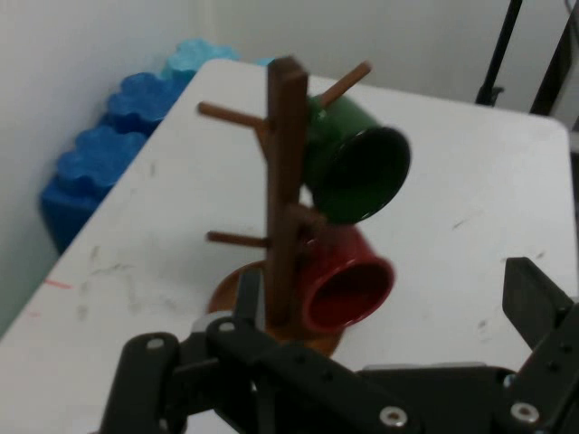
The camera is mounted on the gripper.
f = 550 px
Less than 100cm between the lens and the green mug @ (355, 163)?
yes
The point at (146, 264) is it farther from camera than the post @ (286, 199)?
yes
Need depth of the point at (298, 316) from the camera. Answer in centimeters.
57.9cm
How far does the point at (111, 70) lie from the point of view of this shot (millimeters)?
933mm
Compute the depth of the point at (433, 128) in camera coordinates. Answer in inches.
32.5in
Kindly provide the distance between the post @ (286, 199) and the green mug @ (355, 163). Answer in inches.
2.7in
